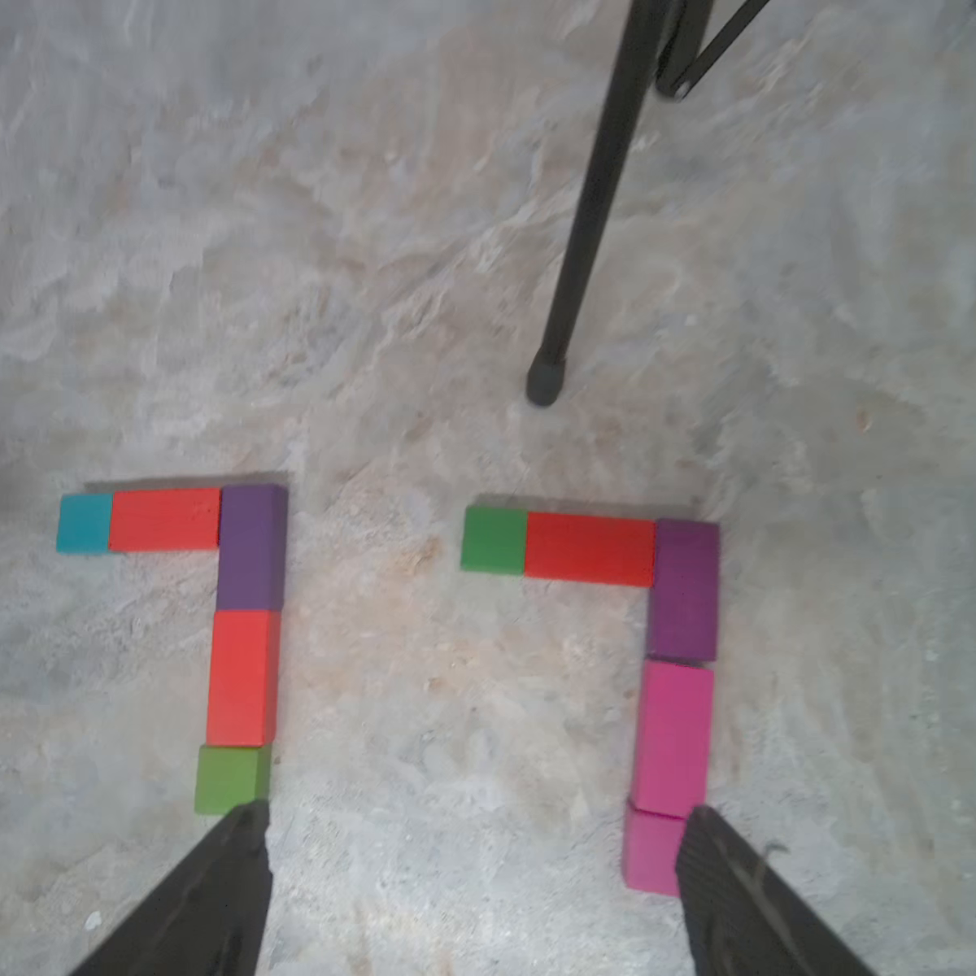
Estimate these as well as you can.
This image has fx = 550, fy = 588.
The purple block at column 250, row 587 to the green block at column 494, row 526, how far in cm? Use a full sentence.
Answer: The vector from the purple block at column 250, row 587 to the green block at column 494, row 526 has a length of 12.6 cm.
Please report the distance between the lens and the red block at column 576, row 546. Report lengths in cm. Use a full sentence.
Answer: The depth of the red block at column 576, row 546 is 25.9 cm.
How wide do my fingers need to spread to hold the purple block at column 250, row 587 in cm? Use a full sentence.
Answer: A grasp on the purple block at column 250, row 587 requires a jaw opening of about 3.3 cm.
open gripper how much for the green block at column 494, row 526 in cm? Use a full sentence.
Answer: The green block at column 494, row 526 has a width of 3.0 cm.
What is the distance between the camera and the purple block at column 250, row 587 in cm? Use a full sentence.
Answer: Along the camera's viewing axis, the purple block at column 250, row 587 is 27.6 cm out.
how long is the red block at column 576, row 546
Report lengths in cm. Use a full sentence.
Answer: The overall length of the red block at column 576, row 546 works out to 5.9 cm.
